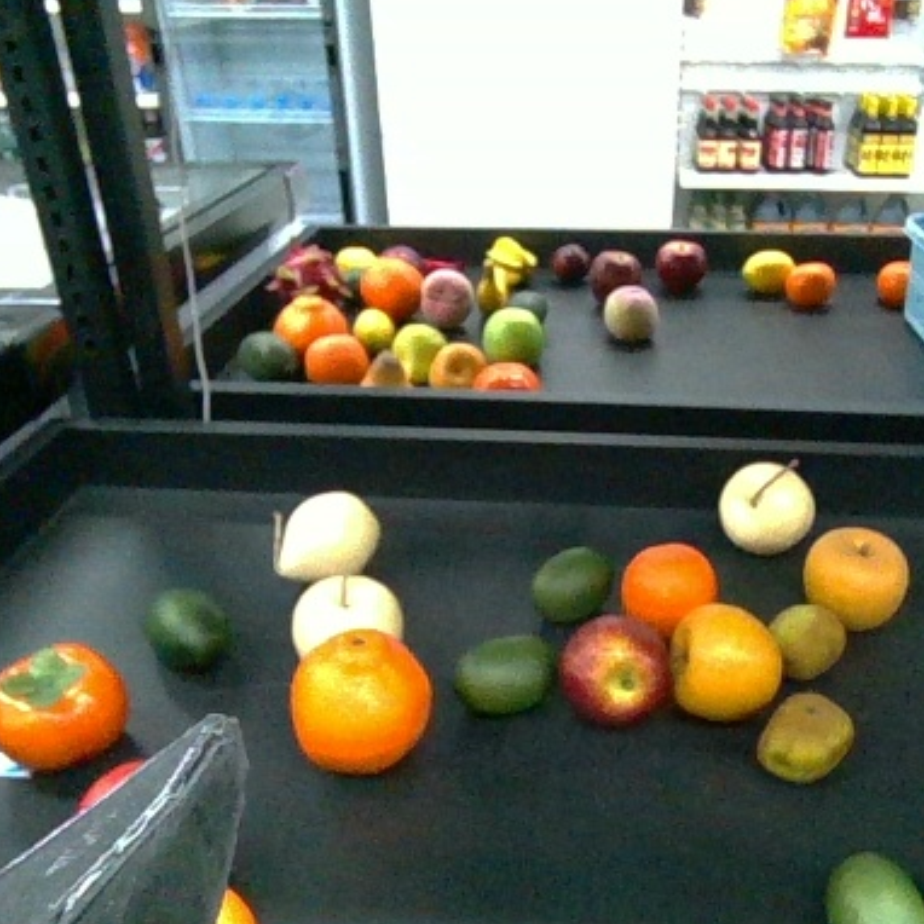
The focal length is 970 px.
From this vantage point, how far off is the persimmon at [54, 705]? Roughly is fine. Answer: Roughly 63 centimeters.
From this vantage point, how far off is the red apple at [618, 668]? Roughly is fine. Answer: Roughly 68 centimeters.
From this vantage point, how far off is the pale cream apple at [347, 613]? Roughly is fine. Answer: Roughly 72 centimeters.
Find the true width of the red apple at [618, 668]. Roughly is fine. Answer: Roughly 8 centimeters.
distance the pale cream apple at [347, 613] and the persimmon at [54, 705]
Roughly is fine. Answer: Roughly 20 centimeters.
